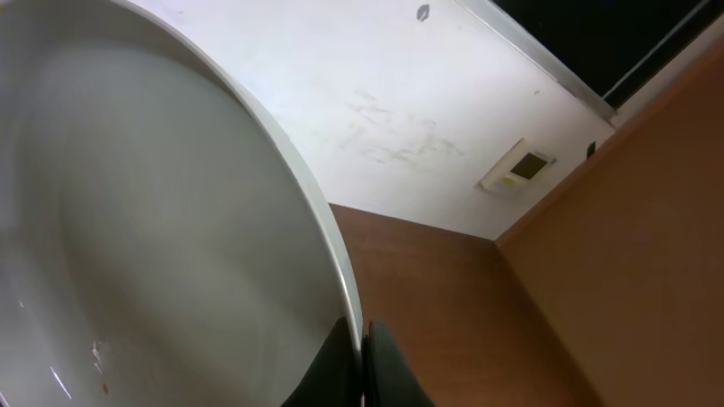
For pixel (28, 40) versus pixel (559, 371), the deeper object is pixel (559, 371).
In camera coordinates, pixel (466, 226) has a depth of 868 mm.
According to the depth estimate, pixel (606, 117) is 749 mm from the camera.
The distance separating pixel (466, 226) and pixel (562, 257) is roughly 220 mm.
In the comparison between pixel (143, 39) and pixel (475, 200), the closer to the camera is pixel (143, 39).
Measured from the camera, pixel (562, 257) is 823 mm away.
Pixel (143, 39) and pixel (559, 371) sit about 815 mm from each other.
